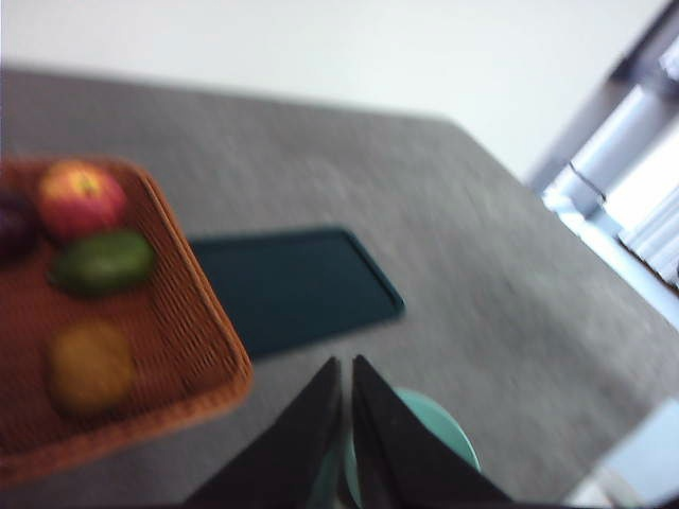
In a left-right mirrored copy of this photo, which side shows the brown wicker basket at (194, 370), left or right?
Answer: Right.
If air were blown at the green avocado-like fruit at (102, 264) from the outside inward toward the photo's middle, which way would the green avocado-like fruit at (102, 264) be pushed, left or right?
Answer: Right.
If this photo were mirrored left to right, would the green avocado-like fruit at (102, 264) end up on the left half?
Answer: No.
